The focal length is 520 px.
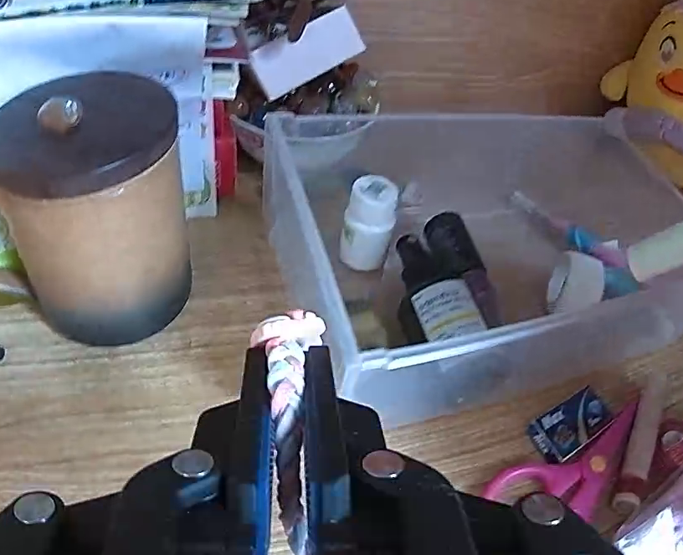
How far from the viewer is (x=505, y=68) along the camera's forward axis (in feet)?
1.404

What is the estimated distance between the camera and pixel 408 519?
0.069 meters

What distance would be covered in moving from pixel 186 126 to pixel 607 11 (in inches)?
16.36

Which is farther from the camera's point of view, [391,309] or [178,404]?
[391,309]

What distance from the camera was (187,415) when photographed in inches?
9.00

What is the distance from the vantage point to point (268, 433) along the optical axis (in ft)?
0.299

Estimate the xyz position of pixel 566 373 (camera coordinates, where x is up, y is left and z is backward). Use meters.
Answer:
(-0.053, -0.122, -0.257)

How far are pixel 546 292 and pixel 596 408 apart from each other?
88 mm

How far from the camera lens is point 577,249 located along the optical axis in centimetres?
32.6

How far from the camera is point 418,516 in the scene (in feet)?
0.227

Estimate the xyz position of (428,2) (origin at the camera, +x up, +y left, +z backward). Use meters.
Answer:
(0.215, -0.074, -0.363)

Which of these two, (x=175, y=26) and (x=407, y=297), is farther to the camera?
(x=407, y=297)

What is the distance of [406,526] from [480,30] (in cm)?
42.3

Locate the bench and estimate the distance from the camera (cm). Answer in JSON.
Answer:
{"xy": [40, 430], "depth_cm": 20.7}

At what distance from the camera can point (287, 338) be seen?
0.119 m

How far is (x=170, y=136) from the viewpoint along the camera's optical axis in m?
0.190

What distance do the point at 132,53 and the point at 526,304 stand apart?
0.854 ft

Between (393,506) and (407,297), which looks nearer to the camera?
(393,506)
